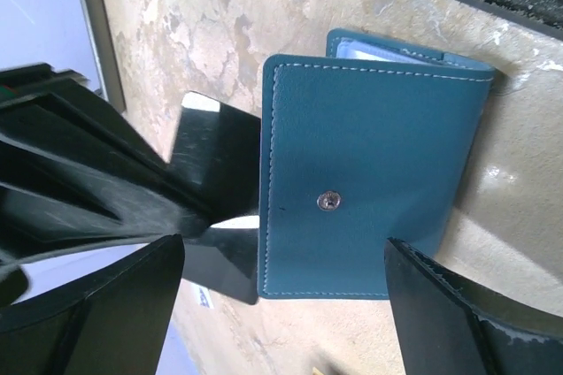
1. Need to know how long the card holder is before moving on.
0.109 m.
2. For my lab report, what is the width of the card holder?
0.073 m.
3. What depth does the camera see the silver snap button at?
0.139 m.
